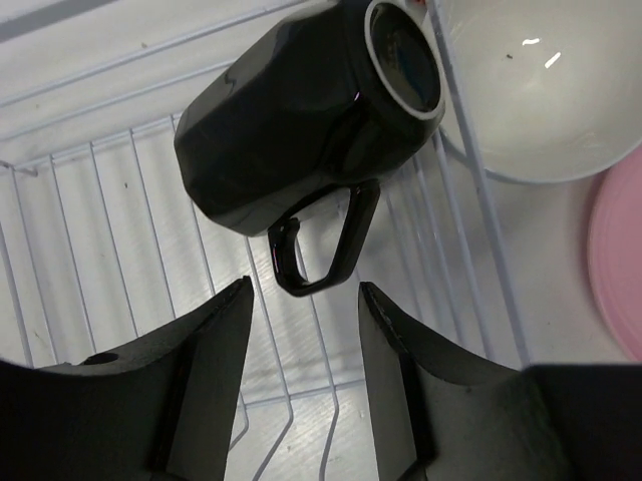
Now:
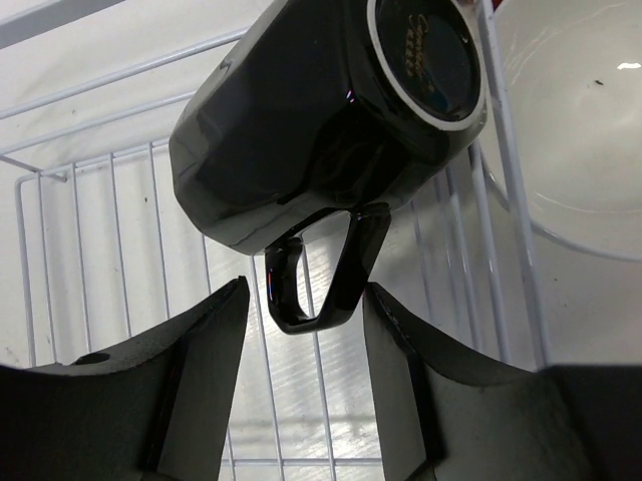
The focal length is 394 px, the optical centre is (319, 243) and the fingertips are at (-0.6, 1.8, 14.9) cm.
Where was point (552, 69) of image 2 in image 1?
[474, 47]
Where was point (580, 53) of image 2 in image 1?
[494, 33]
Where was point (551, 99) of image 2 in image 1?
[476, 71]
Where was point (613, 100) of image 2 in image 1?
[521, 70]
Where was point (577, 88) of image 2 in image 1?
[493, 62]
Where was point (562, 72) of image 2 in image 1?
[482, 49]
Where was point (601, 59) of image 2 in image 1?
[509, 37]
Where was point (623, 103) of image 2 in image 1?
[528, 72]
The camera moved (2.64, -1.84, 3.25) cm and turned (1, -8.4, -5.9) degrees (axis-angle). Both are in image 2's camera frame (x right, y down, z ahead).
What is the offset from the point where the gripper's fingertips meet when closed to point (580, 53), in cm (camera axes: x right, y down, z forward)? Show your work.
Match in image 1: (494, 33)
Lens distortion: small
With the camera's turn undone = (494, 33) rotated by (-1, 8.4, 5.9) degrees = (589, 48)
Disparity in x = 589 - 580 = 9 px, too small to triangulate
Estimated depth ~ 17.2 cm
Right of the camera ~ 11.6 cm
Down from the camera ~ -8.4 cm
Offset = (right, down, depth) - fingertips = (11.6, -8.4, 17.2) - (-0.6, 1.8, 14.9) = (12.2, -10.2, 2.3) cm
If I closed now, would that point be between the fingertips? no
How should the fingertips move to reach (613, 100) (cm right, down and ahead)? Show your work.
Match in image 1: (521, 70)
Lens distortion: small, but the parallax is too slight for a reliable depth
Estimated depth ~ 18.3 cm
Right of the camera ~ 13.9 cm
Down from the camera ~ -6.7 cm
Offset = (right, down, depth) - fingertips = (13.9, -6.7, 18.3) - (-0.6, 1.8, 14.9) = (14.5, -8.5, 3.4) cm
If I closed now, would that point be between the fingertips? no
